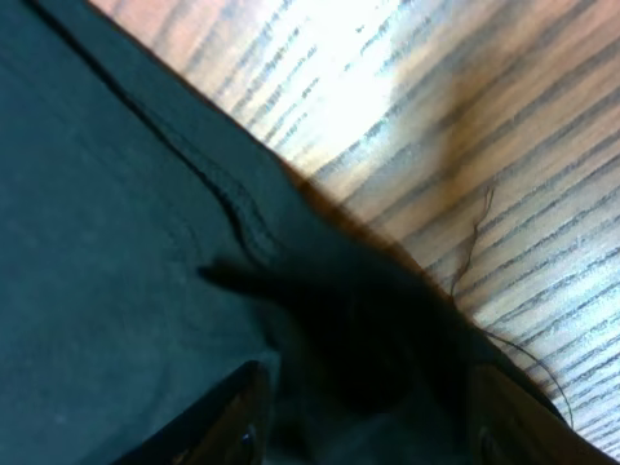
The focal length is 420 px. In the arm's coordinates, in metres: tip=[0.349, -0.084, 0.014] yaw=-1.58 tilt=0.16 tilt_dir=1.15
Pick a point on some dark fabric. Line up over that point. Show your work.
Dark fabric: at (120, 189)
Going straight down, the gripper lands at: (376, 333)
Error right in the image ~ -0.070 m
Error up in the image ~ 0.036 m
Image right, in the arm's axes = (cos(yaw), sin(yaw)) = (cos(-1.58), sin(-1.58)) = (-0.009, -1.000)
Image up, in the arm's axes = (-sin(yaw), cos(yaw)) = (1.000, -0.009)
Move = error right * image right + error up * image up = -0.070 * (-0.009, -1.000) + 0.036 * (1.000, -0.009) = (0.037, 0.070) m
Goal = tip + move = (0.349, -0.084) + (0.037, 0.070) = (0.386, -0.014) m
Distance to move = sqrt(0.037**2 + 0.070**2) = 0.079 m
Lined up before the move (within 0.02 m)? 0.079 >= 0.02, so no
